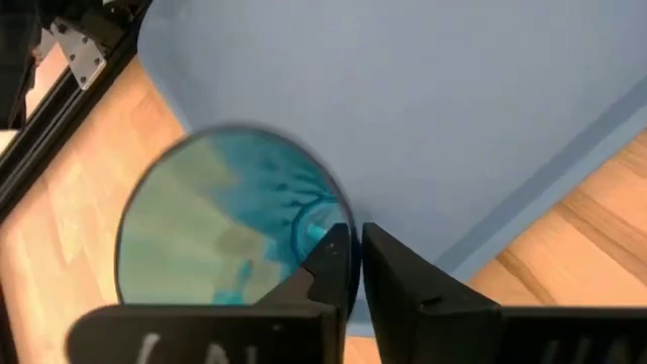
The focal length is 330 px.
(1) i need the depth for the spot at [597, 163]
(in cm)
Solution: About 18.6 cm.
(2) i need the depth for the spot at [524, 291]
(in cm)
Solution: About 20.5 cm.
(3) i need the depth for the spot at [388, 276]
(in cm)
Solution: About 7.4 cm.
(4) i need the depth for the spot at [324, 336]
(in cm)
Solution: About 4.1 cm.
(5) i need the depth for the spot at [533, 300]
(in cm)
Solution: About 20.3 cm.
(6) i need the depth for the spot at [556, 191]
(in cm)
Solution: About 19.4 cm.
